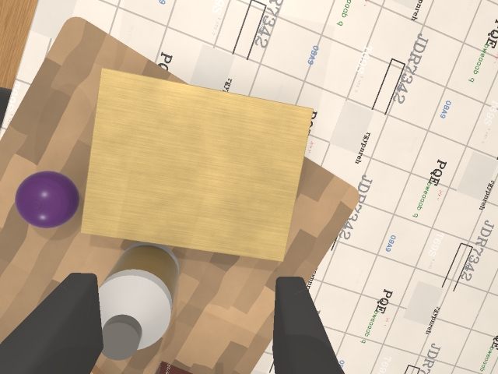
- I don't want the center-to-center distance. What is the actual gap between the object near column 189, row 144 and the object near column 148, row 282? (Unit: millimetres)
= 11
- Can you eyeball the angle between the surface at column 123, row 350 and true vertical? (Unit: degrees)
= 90
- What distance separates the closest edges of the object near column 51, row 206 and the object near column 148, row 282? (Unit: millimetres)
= 62
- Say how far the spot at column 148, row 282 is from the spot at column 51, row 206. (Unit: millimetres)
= 121
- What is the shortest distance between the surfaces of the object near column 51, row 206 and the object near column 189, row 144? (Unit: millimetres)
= 10
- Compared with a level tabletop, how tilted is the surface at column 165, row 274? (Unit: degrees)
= 90
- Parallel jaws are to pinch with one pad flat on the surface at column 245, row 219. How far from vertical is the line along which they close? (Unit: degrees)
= 0
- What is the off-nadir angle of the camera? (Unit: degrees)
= 10
